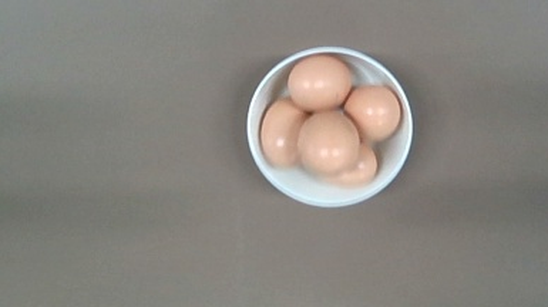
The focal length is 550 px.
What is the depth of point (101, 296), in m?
0.502
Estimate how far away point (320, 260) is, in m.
0.482
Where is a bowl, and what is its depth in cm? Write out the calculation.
Location: (303, 186)
Endpoints: (246, 127), (412, 127)
Size in pixels = 412 - 246 = 166 px
Actual size ≈ 12.0 cm
Depth = focal length * actual size / size in pixels = 550 * 12.0 / 166 = 39.8 cm
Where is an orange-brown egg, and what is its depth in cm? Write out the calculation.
Location: (283, 118)
Endpoints: (275, 165), (288, 99)
Size in pixels = sqrt((288 - 275)^2 + (165 - 99)^2) = 67 px
Actual size ≈ 4.9 cm
Depth = focal length * actual size / size in pixels = 550 * 4.9 / 67 = 40.2 cm
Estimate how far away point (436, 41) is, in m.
0.422
